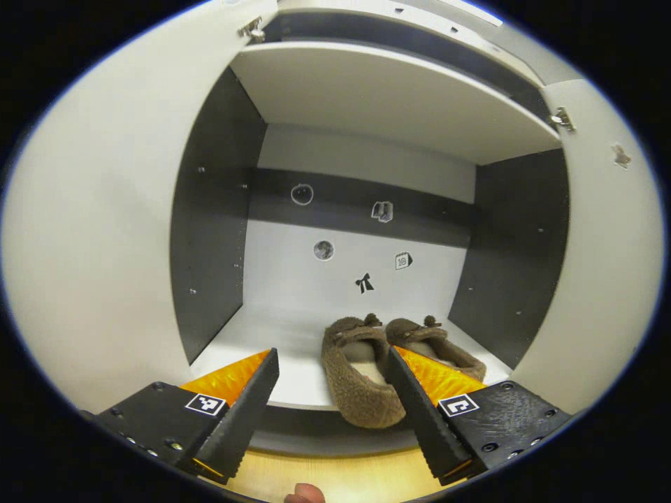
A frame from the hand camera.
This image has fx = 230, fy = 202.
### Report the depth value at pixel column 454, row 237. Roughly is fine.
0.45m

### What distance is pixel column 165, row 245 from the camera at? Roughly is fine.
0.14m

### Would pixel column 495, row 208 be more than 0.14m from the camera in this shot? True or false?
True

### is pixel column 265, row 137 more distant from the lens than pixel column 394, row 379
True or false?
True

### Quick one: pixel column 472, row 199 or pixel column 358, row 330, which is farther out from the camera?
Pixel column 472, row 199

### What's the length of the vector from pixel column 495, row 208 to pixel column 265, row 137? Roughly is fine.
0.49m

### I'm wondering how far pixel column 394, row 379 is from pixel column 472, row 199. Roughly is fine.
0.47m

